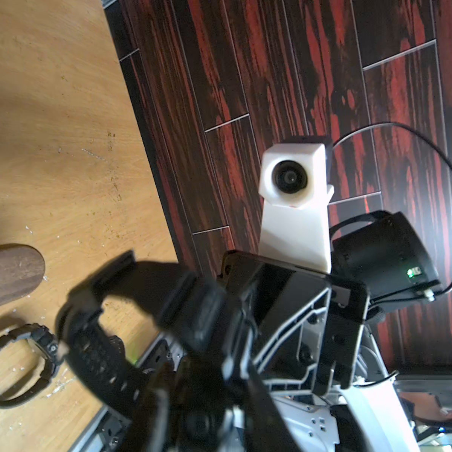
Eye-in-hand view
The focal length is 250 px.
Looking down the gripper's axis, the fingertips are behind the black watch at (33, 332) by 5.7 inches.
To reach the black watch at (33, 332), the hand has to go left.
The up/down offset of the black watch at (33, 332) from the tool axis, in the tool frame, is 5.5 inches down.
